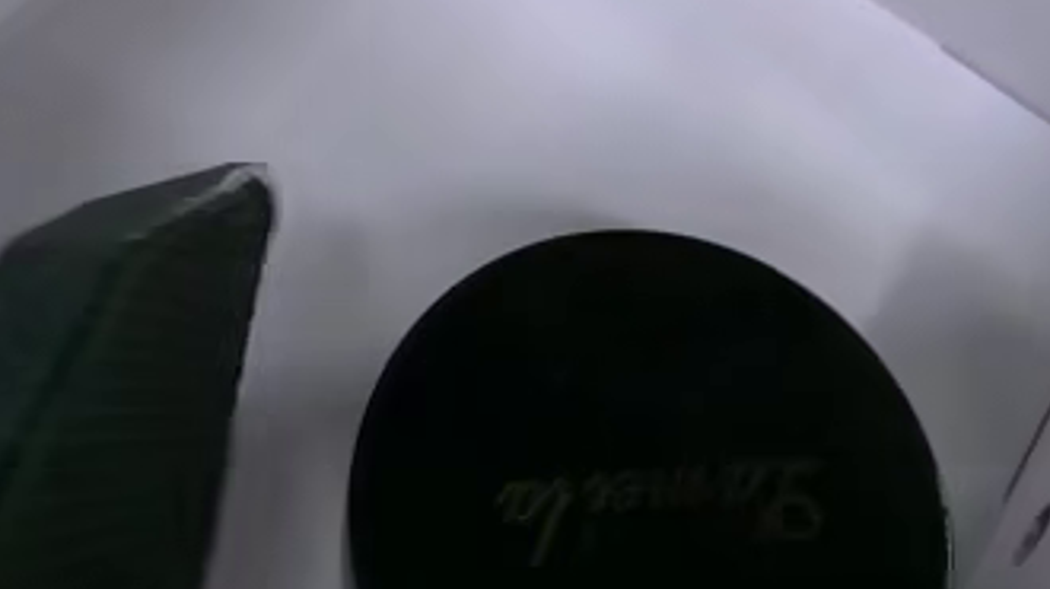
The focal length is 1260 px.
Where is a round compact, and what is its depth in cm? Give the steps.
Location: (647, 517)
Edge pixels: (348, 541), (946, 541)
Span in pixels = 946 − 348 = 598 px
Actual span ≈ 4.7 cm
Distance from the camera = focal length × actual span / span in pixels = 1260 × 4.7 / 598 = 9.9 cm
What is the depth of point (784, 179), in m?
0.17
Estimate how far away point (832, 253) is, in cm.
16.4
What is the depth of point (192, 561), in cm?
7.9
